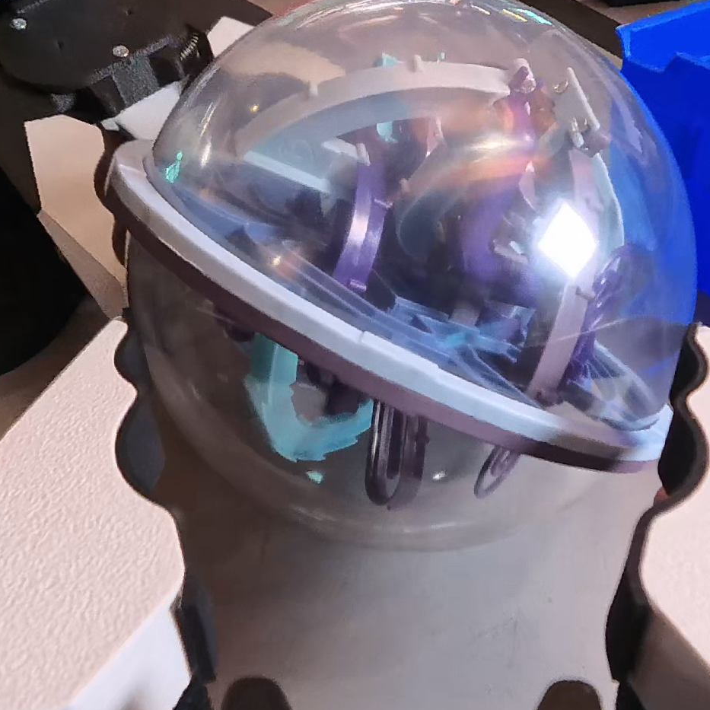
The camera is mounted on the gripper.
### Pick the nearer of the spot at pixel <22, 292> and the spot at pixel <542, 146>.
the spot at pixel <542, 146>

### i need the depth for the spot at pixel <428, 631>
19.1 centimeters

### How far apart are the spot at pixel <428, 631> and the spot at pixel <388, 654> in real space, point to point?
1.4 centimeters

### What is the depth value of the spot at pixel <575, 533>?
20.6 centimeters

### Which sits further from the lens, the spot at pixel <216, 312> or the spot at pixel <388, 654>?
the spot at pixel <388, 654>

### Is the separation between the spot at pixel <688, 583> and the camera under 15 centimeters? Answer yes or no.
yes

